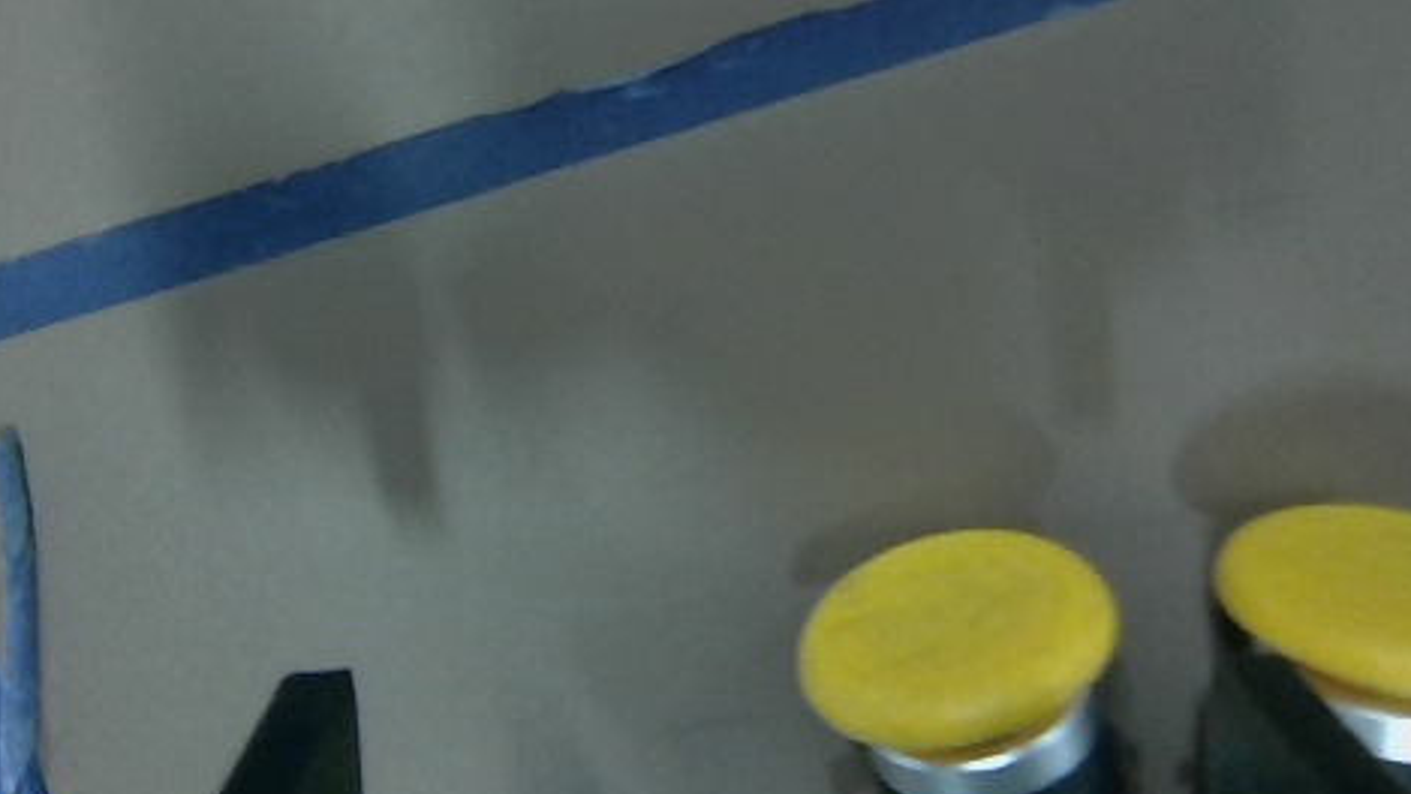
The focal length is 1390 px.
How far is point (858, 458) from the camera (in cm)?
19.1
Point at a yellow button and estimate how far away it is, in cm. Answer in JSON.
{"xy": [961, 639], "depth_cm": 16.8}
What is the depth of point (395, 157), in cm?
18.4
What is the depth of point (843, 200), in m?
0.185
